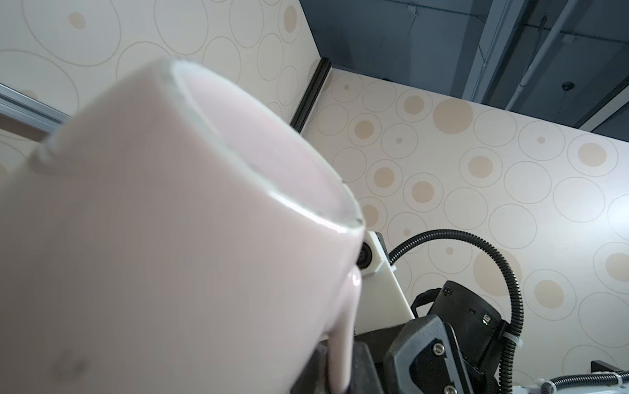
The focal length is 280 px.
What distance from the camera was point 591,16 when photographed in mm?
2056

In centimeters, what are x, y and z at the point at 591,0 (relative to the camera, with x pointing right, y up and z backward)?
(209.8, 138.8, -196.6)

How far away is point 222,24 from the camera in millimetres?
582

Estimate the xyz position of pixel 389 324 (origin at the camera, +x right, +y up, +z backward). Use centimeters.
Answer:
(6.2, -9.7, -22.5)

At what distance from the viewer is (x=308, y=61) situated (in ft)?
2.873

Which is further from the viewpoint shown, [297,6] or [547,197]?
[297,6]

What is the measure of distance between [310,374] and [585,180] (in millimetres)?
846

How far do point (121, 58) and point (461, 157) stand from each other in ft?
2.436

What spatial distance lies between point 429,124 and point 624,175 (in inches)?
17.90

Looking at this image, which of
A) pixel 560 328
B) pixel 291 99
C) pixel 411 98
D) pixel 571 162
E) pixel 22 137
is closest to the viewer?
pixel 22 137

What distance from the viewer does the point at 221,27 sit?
583 millimetres

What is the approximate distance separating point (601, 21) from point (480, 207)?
8.689 ft

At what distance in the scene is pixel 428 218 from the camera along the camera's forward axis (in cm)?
71.7

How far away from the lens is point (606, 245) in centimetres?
57.8

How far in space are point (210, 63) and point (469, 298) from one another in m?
0.595

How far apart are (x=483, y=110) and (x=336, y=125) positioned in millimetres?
417

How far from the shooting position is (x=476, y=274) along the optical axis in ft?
2.127

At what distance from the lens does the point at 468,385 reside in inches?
6.76

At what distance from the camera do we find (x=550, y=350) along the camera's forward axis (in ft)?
1.869

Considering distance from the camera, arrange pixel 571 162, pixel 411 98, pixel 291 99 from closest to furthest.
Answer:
pixel 571 162 → pixel 411 98 → pixel 291 99

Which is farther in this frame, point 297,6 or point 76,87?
point 297,6

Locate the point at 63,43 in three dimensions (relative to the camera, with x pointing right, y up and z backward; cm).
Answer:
(-32.6, 18.7, -39.6)
